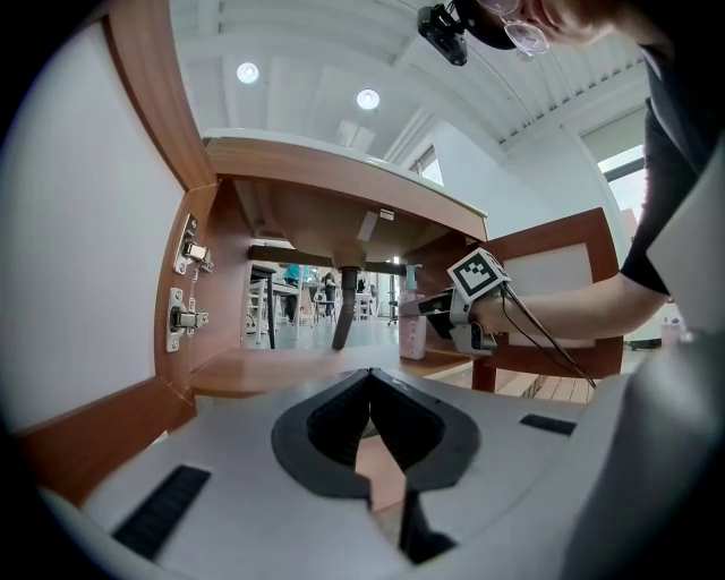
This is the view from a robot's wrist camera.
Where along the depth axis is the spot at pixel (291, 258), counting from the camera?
About 51.1 cm.

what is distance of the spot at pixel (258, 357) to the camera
About 28.8 cm.

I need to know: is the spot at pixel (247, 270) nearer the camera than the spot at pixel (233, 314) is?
nope

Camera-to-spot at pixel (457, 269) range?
It's 25.1 cm away.

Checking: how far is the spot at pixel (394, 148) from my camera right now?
Approximately 387.4 cm.

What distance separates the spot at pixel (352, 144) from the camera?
408.3 cm, roughly.

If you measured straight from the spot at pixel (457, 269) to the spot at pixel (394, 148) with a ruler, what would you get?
I get 521.1 cm.

